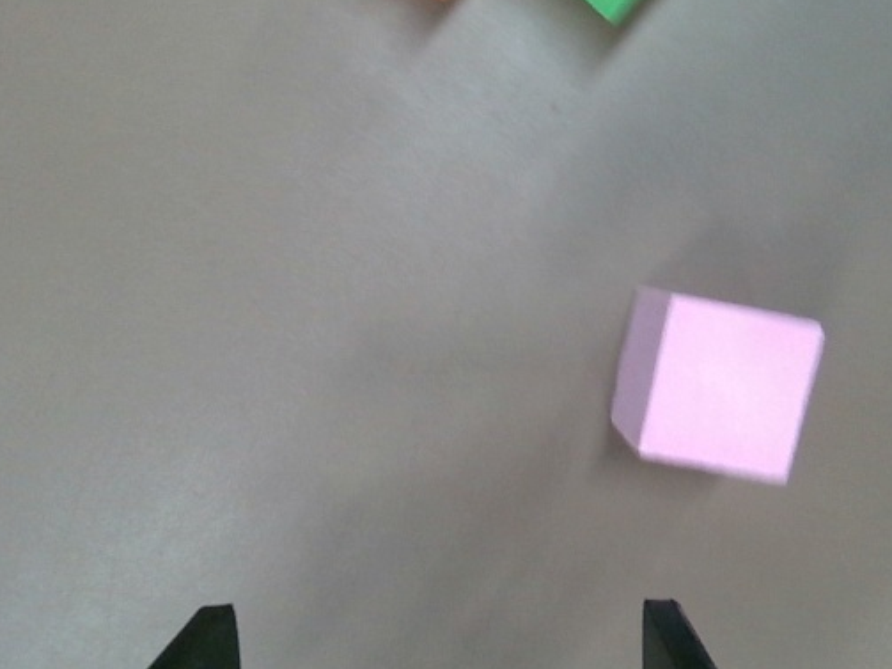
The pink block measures 7.8 cm across.
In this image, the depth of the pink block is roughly 25.9 cm.
